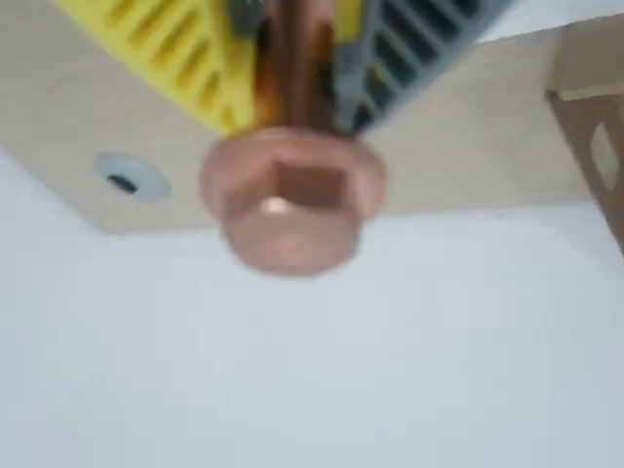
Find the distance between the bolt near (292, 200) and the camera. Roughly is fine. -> 0.10 metres
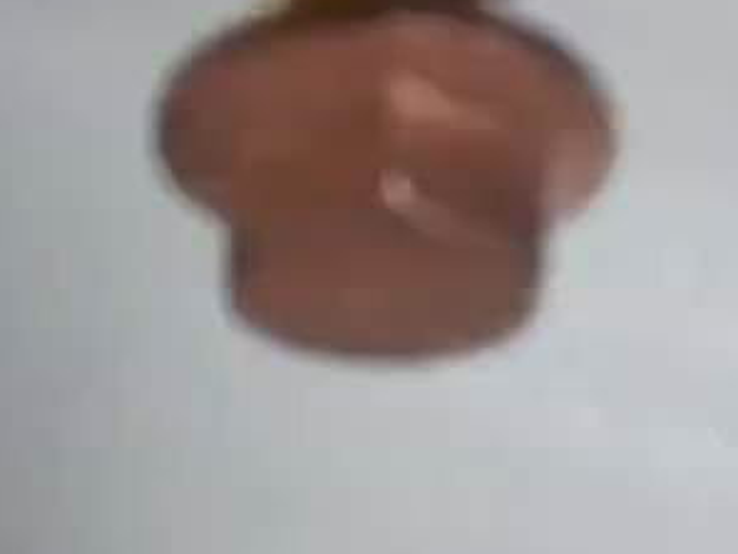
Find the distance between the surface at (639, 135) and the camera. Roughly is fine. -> 0.26 metres
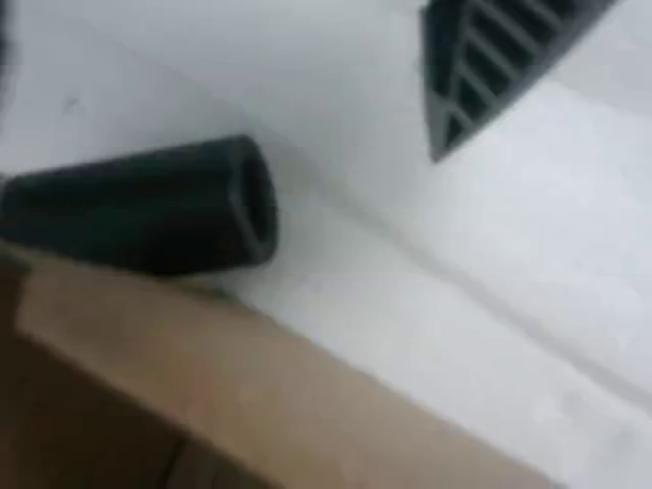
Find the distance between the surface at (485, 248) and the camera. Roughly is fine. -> 0.14 metres
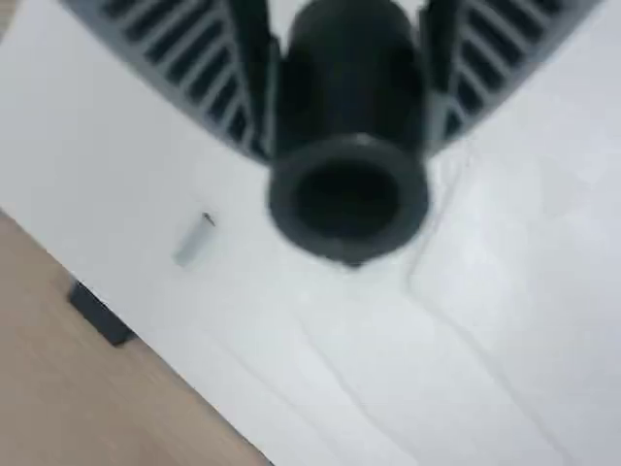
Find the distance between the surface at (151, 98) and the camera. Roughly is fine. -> 0.34 metres
